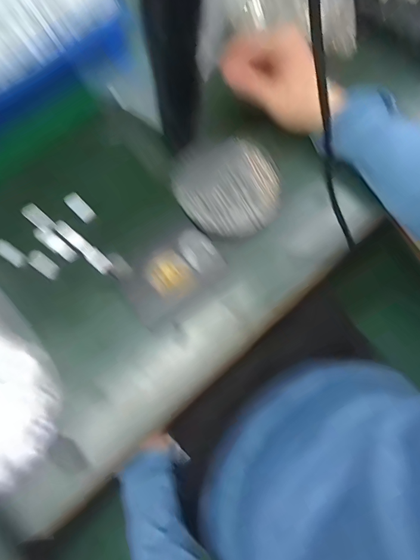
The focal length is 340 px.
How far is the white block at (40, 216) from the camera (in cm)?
38.0
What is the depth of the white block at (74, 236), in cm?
37.9
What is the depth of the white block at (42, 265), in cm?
37.7
